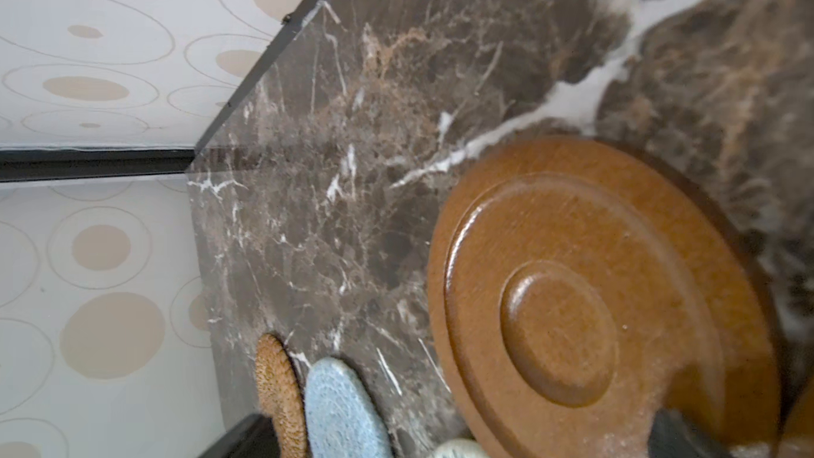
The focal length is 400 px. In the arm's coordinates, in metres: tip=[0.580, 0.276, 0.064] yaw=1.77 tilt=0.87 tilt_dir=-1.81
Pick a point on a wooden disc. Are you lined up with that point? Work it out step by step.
Wooden disc: pixel (597, 315)
Where the gripper would land if lowered vertically: (550, 375)
Error right in the picture ≈ 0.015 m
Error up in the picture ≈ 0.022 m
Picture right, in the arm's axes = (cos(yaw), sin(yaw)) = (cos(1.77), sin(1.77)) = (-0.198, 0.980)
Picture up, in the arm's axes = (-sin(yaw), cos(yaw)) = (-0.980, -0.198)
Move = error right × picture right + error up × picture up = 0.015 × (-0.198, 0.980) + 0.022 × (-0.980, -0.198) = (-0.025, 0.010) m
New position = tip + move = (0.580, 0.276) + (-0.025, 0.010) = (0.555, 0.286) m
Distance to move = √((-0.025)² + 0.010²) = 0.027 m
Lined up (within 0.02 m)? 0.027 ≥ 0.02, so no
